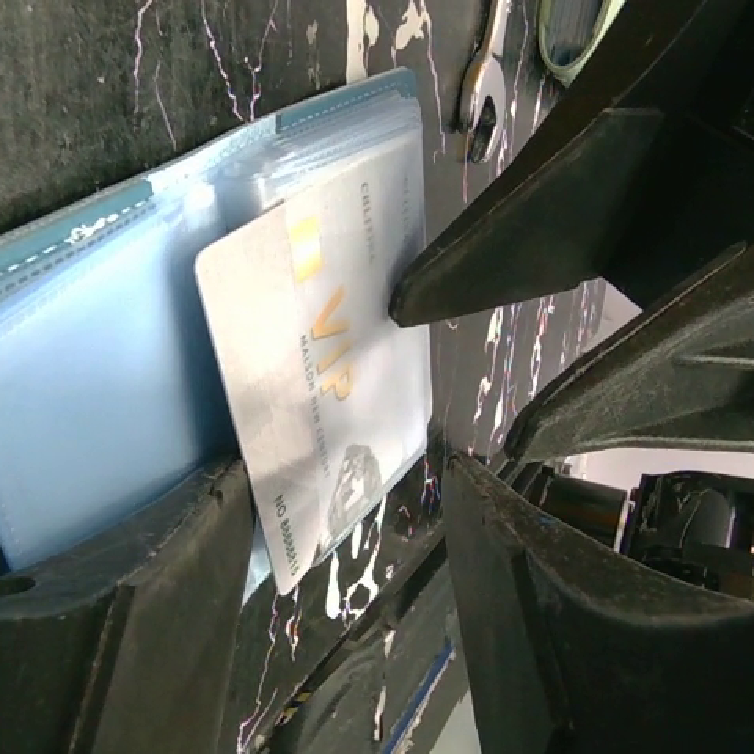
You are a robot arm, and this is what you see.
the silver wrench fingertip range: 150 mm.
